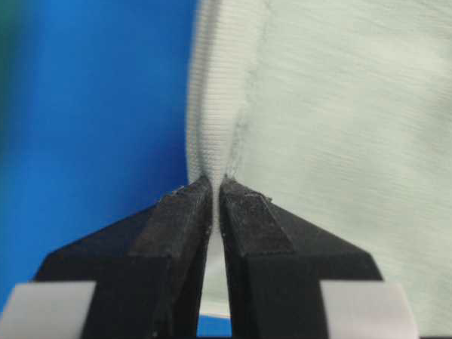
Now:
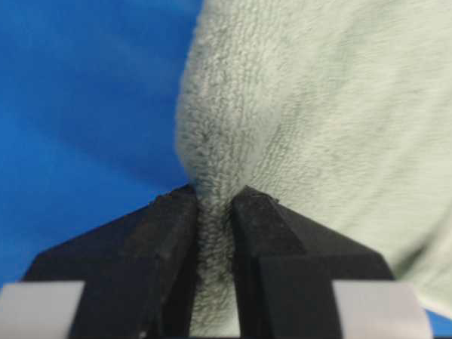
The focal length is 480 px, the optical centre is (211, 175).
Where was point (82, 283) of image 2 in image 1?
on the gripper
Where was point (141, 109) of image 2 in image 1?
out of view
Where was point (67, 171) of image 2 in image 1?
out of view
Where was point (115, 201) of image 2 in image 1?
out of view
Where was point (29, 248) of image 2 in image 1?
out of view
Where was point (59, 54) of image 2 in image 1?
out of view
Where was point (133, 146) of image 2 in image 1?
out of view
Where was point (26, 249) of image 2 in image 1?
out of view
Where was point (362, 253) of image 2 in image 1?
on the gripper
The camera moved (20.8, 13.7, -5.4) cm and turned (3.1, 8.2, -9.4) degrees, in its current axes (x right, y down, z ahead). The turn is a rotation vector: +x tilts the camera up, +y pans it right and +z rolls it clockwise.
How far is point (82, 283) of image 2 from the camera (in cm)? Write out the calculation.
In image 1: it moves with the camera, so can't triangulate
Estimated depth: about 8.6 cm
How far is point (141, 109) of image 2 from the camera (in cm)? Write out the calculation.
In image 1: out of view, so can't triangulate
Estimated depth: about 28.2 cm
